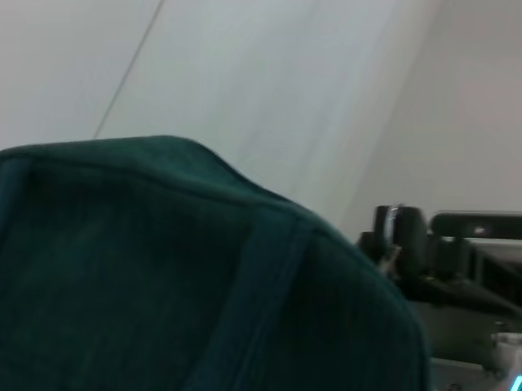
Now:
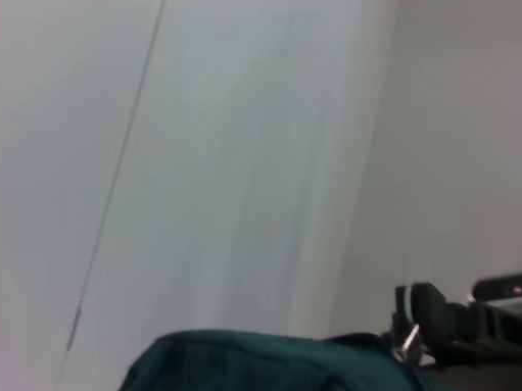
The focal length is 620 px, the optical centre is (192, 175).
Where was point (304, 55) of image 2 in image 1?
[331, 25]
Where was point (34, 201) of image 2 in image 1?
[30, 93]
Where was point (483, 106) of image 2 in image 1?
[500, 119]
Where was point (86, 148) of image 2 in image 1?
[92, 55]
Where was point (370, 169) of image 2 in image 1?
[374, 161]
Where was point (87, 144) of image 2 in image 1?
[94, 51]
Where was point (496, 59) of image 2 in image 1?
out of view
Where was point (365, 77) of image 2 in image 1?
[388, 66]
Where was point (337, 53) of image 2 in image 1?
[365, 33]
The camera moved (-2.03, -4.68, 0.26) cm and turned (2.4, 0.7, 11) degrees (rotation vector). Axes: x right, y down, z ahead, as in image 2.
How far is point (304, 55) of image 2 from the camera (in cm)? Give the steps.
In image 1: (331, 25)
Lens distortion: small
Without the rotation = (331, 25) rotated by (-2.4, -0.7, -11) degrees = (293, 30)
Disparity in y = 30 - 55 = -25 px
Pixels from centre = 30 - 175 = -145 px
Depth = (focal length * move down - pixels from centre * move ahead) / disparity = (620 * (-4.68) - (-145) * 0.26) / (-25) = (-2901.6 - (-37.7)) / (-25) = -2863.9 / (-25) = 114.6 cm
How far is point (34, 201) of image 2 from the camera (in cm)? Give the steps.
In image 1: (30, 93)
Lens distortion: small
Without the rotation = (30, 93) rotated by (-2.4, -0.7, -11) degrees = (12, 152)
Disparity in y = 152 - 201 = -49 px
Pixels from centre = 152 - 175 = -23 px
Depth = (focal length * move down - pixels from centre * move ahead) / disparity = (620 * (-4.68) - (-23) * 0.26) / (-49) = (-2901.6 - (-5.98)) / (-49) = -2895.62 / (-49) = 59.1 cm
